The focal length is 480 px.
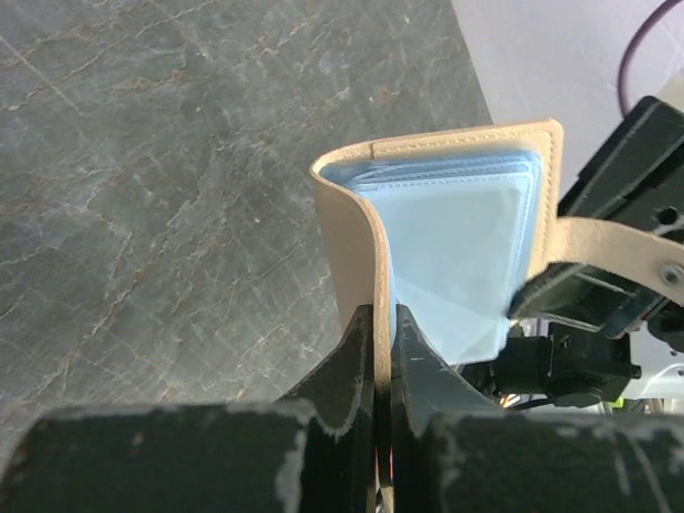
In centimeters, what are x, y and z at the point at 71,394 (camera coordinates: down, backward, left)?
(6.2, -22.4, 12.0)

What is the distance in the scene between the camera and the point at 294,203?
0.345m

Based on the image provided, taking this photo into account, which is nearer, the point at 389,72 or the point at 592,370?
the point at 592,370

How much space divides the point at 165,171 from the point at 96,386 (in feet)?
0.386

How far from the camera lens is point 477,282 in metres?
0.164

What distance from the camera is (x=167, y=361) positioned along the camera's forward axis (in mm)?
259

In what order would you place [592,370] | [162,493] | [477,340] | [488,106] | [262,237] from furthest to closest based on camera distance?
[488,106]
[592,370]
[262,237]
[477,340]
[162,493]

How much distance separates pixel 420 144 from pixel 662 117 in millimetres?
133

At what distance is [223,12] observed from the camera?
0.323 meters

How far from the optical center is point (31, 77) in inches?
9.19

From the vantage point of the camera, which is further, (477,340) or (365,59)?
(365,59)

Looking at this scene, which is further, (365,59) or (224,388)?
(365,59)

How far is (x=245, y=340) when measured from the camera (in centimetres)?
29.7

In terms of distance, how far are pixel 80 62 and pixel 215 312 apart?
0.146 meters

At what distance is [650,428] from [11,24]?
288 millimetres

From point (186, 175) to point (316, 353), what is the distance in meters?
0.146

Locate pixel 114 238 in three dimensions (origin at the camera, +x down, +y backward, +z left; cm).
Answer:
(-0.9, -24.9, 11.3)

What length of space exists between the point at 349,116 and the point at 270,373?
226 millimetres

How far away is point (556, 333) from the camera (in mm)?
451

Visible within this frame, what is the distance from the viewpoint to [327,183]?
0.451ft

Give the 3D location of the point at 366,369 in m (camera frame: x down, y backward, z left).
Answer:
(0.022, -0.094, -0.005)

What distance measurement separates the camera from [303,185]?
354 millimetres

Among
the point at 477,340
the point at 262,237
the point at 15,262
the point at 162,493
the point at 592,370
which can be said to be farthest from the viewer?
the point at 592,370
